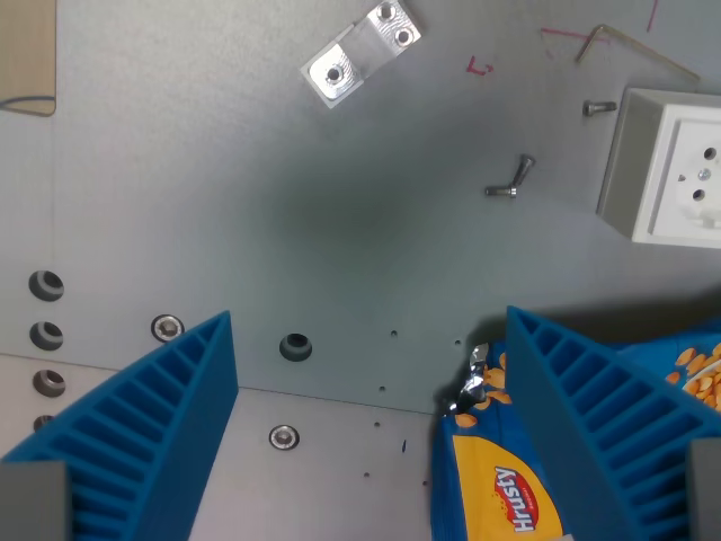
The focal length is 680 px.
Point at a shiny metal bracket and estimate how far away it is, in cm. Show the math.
Pixel: (361, 51)
Edges: (344, 30), (376, 70)
Size in the image = sqrt((376 - 344)**2 + (70 - 30)**2) = 51 px
True size ~ 2.0 cm
Depth = focal length * true size / size in the image = 680 * 2.0 / 51 = 26.7 cm
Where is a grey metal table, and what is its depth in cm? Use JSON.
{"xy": [361, 225], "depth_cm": 31.8}
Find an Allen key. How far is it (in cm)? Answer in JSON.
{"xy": [638, 44], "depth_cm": 28.9}
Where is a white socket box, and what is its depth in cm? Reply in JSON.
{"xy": [670, 169], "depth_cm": 26.9}
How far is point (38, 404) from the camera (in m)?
0.355
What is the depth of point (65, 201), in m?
0.311
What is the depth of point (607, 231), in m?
0.322
